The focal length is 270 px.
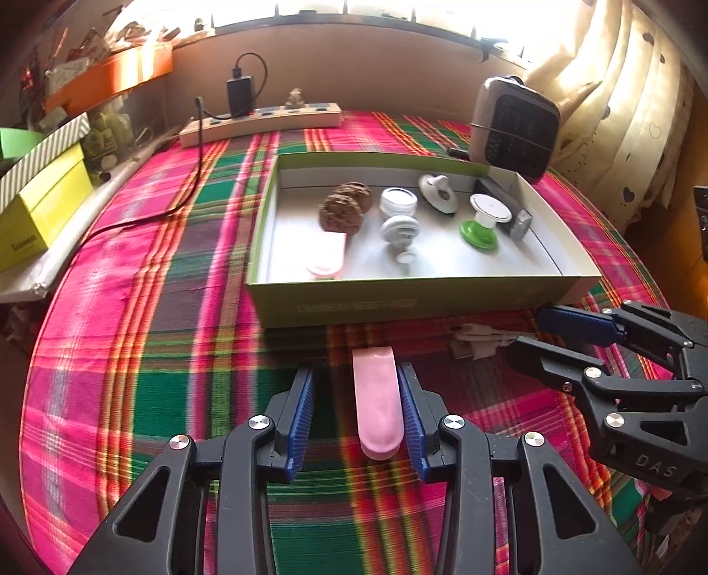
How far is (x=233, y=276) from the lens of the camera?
0.526 feet

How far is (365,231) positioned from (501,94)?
241 mm

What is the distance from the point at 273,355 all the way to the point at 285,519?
8.1 cm

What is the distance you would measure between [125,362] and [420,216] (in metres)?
0.234

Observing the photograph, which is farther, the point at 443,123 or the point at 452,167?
the point at 443,123

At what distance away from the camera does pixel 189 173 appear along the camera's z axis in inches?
9.81

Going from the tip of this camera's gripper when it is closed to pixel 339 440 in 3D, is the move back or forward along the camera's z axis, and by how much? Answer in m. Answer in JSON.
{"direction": "back", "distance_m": 0.021}

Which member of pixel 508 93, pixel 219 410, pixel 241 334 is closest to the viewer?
pixel 219 410

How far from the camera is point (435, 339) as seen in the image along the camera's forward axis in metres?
0.143

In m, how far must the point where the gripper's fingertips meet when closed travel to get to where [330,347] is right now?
0.017

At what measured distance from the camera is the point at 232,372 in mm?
124

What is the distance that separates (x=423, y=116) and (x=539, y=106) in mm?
340

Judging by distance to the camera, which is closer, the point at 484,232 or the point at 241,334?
the point at 241,334

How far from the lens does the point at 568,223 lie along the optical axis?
0.250 m

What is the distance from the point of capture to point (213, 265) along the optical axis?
0.165 meters

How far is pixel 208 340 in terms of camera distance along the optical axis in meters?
0.133

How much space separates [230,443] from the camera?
6.6cm

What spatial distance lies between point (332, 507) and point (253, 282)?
105 millimetres

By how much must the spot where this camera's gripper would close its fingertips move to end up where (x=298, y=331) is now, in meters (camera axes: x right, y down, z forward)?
(-0.029, -0.019, 0.010)

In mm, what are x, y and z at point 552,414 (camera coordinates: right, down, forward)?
(115, 66, 117)

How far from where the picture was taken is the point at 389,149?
0.302 metres

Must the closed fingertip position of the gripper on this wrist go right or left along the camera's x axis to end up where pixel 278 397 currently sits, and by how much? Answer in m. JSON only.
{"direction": "left", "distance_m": 0.027}

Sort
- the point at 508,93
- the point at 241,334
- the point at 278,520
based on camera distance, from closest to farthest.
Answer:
the point at 278,520, the point at 241,334, the point at 508,93

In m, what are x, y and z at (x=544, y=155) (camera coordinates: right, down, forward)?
(0.241, -0.183, 0.245)

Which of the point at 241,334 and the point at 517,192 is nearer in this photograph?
the point at 241,334

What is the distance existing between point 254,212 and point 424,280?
15.1 centimetres

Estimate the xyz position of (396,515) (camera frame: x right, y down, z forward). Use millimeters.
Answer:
(18, 92, 89)
